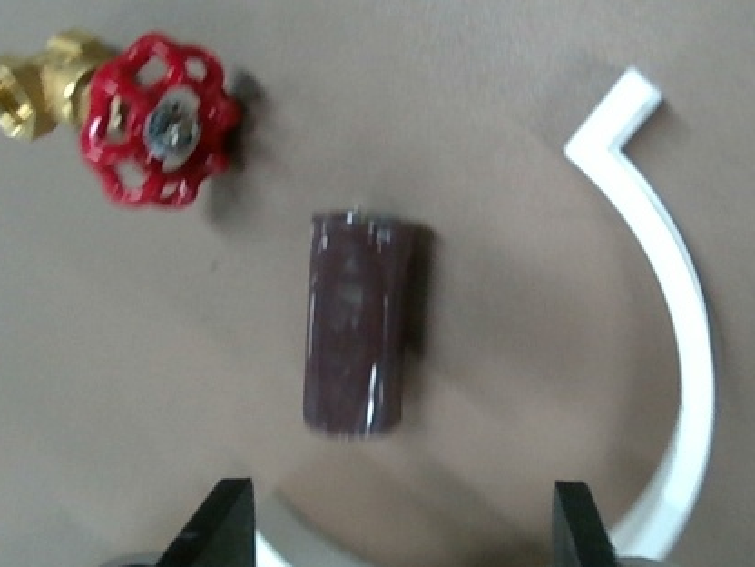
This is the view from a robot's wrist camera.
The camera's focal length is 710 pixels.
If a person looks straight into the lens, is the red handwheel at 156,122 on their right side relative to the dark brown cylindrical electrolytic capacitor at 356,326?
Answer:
Yes.
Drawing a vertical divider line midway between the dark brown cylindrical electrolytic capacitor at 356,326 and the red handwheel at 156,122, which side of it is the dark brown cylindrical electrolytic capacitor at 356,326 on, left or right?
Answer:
Right.
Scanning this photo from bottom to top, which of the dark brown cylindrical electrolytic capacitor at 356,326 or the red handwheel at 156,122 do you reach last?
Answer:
The red handwheel.
